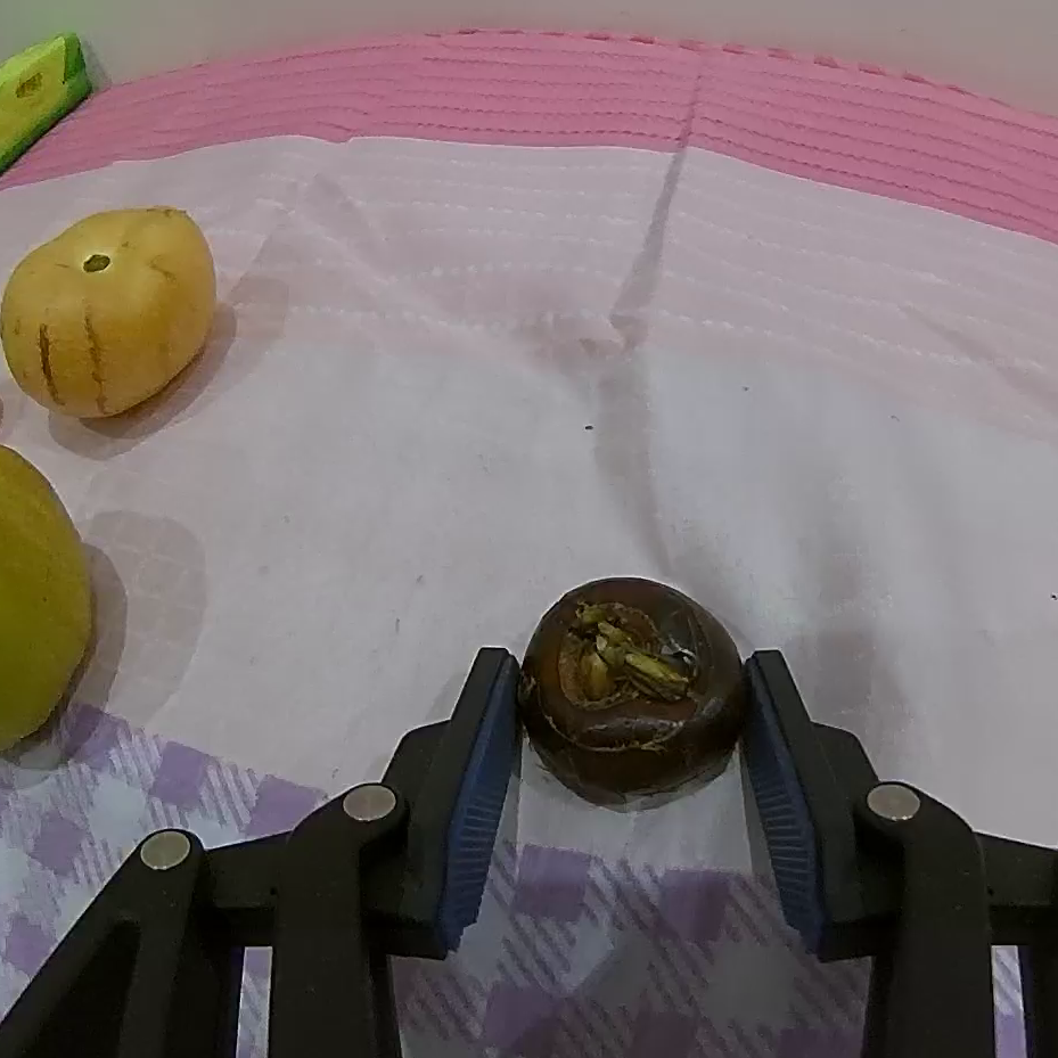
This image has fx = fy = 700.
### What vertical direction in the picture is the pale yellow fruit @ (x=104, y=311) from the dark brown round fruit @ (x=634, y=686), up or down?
up

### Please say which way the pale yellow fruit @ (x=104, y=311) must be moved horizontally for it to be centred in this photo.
right

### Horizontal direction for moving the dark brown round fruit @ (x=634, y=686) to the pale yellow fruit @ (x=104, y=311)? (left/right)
left

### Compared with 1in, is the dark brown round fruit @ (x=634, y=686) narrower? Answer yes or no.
no

